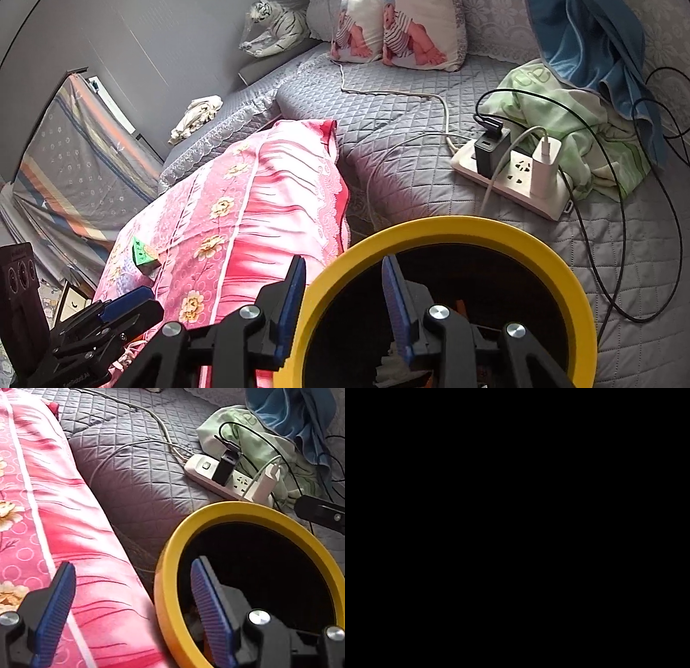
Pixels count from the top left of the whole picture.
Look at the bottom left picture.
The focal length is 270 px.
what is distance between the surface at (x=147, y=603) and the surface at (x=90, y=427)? approximately 18.7 in
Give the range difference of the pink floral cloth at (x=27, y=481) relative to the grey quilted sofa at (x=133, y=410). approximately -17.6 in
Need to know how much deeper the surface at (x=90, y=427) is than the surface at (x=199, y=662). approximately 15.0 in
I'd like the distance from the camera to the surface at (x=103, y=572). approximately 9.5 in
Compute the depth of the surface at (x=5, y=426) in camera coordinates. approximately 11.9 in
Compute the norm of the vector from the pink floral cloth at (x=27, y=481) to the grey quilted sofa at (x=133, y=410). approximately 20.9 in
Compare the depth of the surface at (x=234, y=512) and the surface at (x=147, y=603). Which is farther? the surface at (x=234, y=512)
